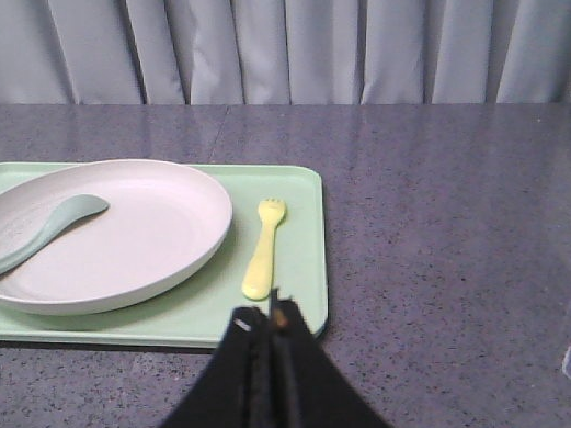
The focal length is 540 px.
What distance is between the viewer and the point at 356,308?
1.327 ft

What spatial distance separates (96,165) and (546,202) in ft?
1.466

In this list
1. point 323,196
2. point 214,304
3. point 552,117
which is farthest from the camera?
point 552,117

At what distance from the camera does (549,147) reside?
65.4cm

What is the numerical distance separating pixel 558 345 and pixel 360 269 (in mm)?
146

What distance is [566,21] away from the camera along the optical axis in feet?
2.395

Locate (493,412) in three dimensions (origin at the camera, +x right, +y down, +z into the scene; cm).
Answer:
(12.1, 11.5, 32.8)

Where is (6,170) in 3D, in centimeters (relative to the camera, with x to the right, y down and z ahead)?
(-31.3, -4.9, 59.2)

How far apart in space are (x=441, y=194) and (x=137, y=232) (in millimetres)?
302

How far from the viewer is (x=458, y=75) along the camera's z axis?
77.9 centimetres

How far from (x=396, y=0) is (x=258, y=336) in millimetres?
718

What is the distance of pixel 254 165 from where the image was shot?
622 mm

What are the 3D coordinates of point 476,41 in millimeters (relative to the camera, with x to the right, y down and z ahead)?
(260, -236, 752)

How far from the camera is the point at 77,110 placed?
78.4 cm

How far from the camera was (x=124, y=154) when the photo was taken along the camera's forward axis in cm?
65.0

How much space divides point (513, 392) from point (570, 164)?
0.364 meters

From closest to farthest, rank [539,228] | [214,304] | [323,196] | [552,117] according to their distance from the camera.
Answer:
[214,304] < [539,228] < [323,196] < [552,117]

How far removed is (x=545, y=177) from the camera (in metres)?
0.589

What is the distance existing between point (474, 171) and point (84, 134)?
0.486 metres

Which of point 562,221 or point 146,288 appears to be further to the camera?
point 562,221

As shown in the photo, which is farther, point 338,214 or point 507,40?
point 507,40

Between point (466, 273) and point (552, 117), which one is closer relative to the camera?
point (466, 273)

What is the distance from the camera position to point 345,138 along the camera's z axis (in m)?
0.686
